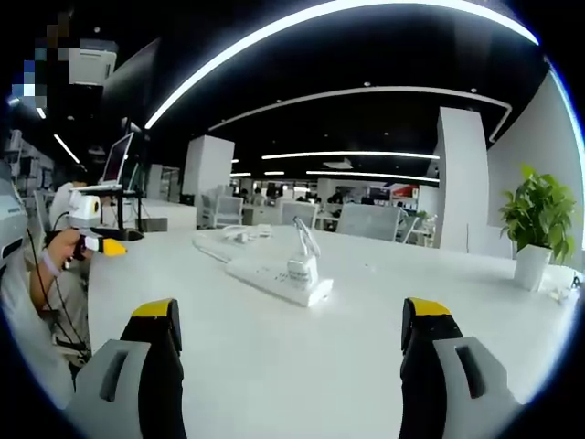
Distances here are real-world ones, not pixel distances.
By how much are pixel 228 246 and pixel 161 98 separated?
12.538 ft

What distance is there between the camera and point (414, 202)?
3.59m

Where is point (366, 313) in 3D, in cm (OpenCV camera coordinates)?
(11.3, 14.3, 25.3)

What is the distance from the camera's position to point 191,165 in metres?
4.31

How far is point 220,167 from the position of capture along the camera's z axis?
14.554ft

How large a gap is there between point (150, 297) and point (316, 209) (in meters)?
2.06

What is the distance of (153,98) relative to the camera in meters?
2.45

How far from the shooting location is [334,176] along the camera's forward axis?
14.693 feet

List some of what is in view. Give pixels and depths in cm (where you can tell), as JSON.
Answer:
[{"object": "power strip", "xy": [274, 281], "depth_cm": 30.6}, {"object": "white charger", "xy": [301, 269], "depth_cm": 26.8}, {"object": "plant", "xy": [537, 219]}]

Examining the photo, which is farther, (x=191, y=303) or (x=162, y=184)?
(x=162, y=184)

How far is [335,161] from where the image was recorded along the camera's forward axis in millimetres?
4401

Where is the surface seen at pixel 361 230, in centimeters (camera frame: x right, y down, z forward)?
(48.3, 8.1, 128.1)

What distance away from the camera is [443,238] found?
1.99 m

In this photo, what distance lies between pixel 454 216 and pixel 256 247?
261.5cm

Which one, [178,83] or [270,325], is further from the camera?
[178,83]

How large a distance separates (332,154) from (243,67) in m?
2.75

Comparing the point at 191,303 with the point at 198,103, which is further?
the point at 198,103

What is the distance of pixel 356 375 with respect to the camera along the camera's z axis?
133 millimetres
